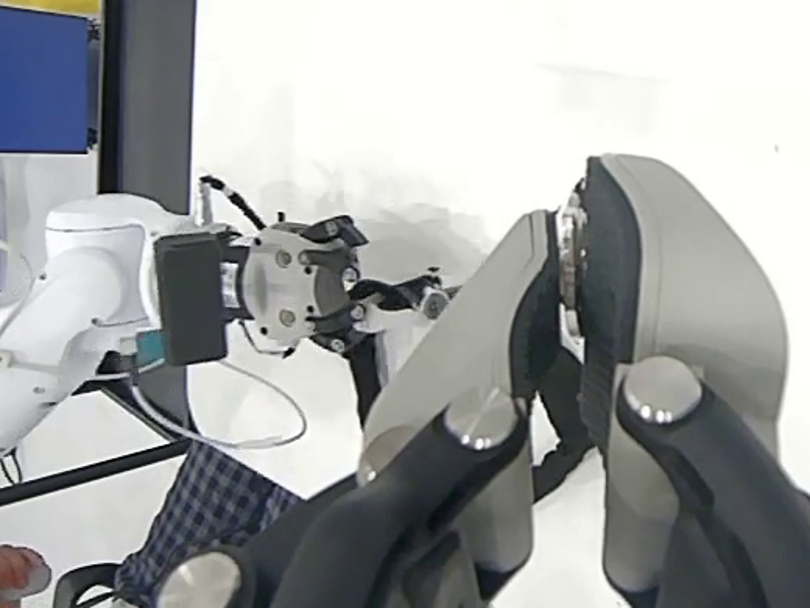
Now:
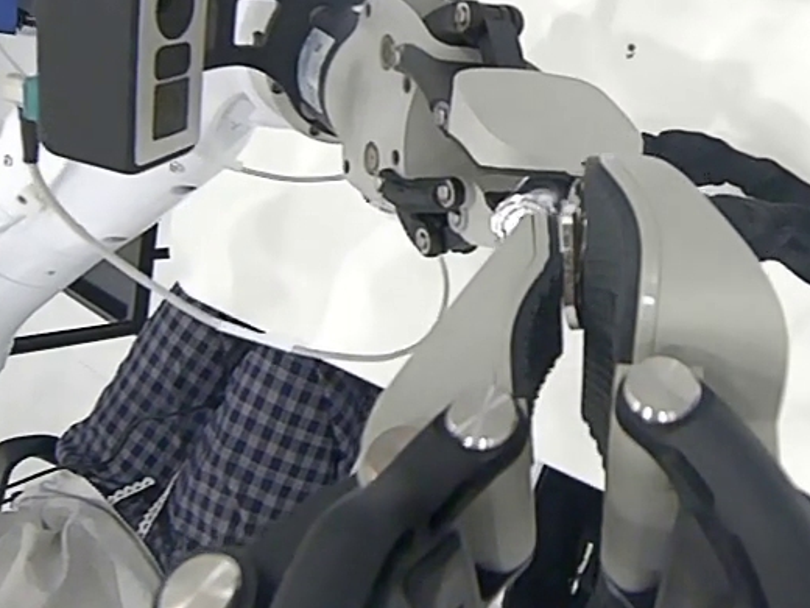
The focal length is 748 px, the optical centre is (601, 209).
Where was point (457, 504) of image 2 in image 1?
on the gripper
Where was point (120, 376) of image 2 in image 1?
[166, 508]
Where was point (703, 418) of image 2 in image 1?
on the gripper
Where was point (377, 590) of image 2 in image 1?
on the gripper
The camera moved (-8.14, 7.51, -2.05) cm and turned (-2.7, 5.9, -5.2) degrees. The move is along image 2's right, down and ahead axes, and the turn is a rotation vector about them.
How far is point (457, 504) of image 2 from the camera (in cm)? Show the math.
In image 1: it moves with the camera, so can't triangulate
Depth ≈ 7.4 cm
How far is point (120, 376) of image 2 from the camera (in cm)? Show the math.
In image 1: (166, 508)
Lens distortion: too large to triangulate
Depth ≈ 88.0 cm
